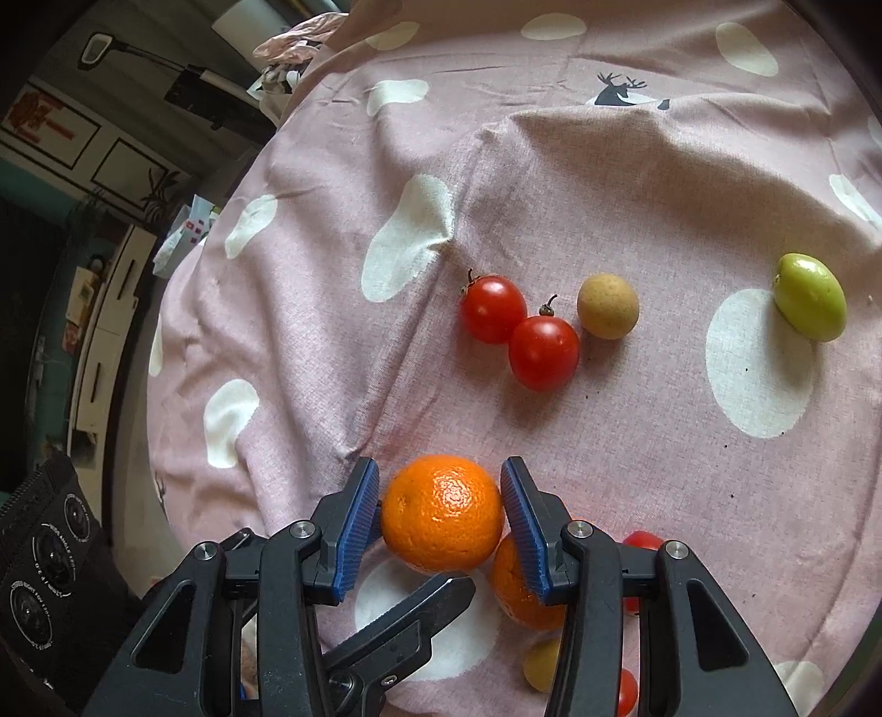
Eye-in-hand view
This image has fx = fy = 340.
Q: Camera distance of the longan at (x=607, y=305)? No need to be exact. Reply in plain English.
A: Roughly 116 mm.
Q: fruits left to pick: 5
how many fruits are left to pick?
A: 5 fruits
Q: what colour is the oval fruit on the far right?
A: it's green.
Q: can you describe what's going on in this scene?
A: a black gripper with blue pads is reaching toward some fruit on a cloth-covered surface. there are small tomatoes, round citrus fruits, small tan round fruits and an oval fruit spread around. part of a room with drawers and framed pictures shows in the background.
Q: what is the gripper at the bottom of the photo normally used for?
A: it's used for grabbing and holding objects.
